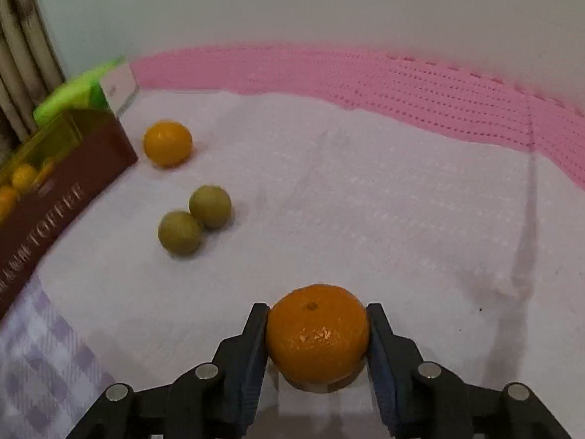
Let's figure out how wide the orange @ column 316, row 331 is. approx. 3.5 cm
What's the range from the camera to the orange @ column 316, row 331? approx. 9.3 cm
